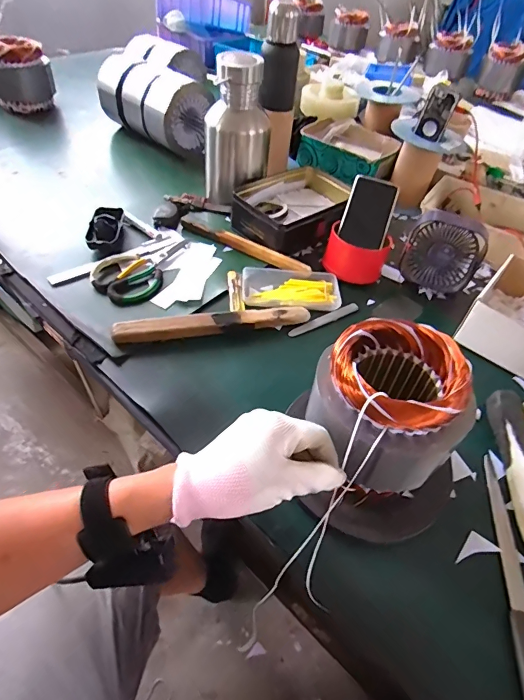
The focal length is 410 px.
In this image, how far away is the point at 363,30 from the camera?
1647 millimetres

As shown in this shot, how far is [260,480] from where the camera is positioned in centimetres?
31.9

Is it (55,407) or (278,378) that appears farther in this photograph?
(55,407)

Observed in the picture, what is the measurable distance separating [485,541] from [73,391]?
1.234 meters

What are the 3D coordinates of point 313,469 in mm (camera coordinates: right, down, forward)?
(42, 99, 339)

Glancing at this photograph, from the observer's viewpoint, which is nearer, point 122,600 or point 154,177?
point 122,600

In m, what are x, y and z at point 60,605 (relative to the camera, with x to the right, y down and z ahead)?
(-0.230, 0.292, 0.468)

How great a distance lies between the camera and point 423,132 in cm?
81.6

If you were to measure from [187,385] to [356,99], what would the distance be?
2.943 ft

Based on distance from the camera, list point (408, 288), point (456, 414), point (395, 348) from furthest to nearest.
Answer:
point (408, 288) > point (395, 348) > point (456, 414)

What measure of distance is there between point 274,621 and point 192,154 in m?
1.129

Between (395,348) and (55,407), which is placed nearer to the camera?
(395,348)

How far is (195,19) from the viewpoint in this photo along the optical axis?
138.6cm

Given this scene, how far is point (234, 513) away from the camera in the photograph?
1.039ft

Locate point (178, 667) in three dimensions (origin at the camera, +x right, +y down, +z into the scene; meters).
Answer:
(-0.189, 0.722, 0.933)

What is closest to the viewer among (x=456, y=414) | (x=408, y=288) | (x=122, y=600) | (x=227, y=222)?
(x=456, y=414)

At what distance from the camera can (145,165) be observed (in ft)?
3.273

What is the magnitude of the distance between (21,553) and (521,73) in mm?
1940

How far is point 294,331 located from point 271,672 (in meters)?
0.842

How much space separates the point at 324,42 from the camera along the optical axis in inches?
67.40

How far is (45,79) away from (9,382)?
3.044ft

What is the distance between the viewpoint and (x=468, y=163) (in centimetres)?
92.2

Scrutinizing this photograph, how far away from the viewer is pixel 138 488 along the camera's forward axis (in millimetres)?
314
